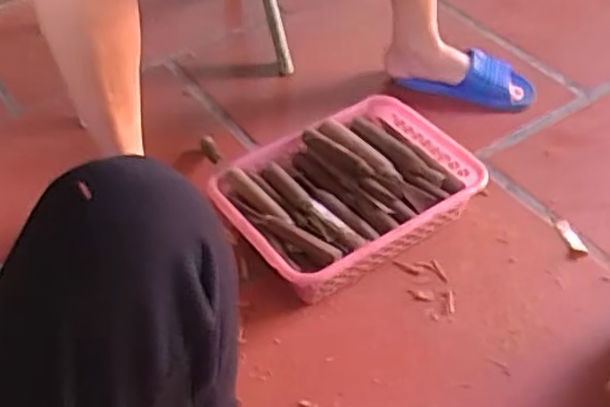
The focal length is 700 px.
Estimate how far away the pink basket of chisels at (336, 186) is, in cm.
96.0
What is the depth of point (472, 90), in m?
1.129
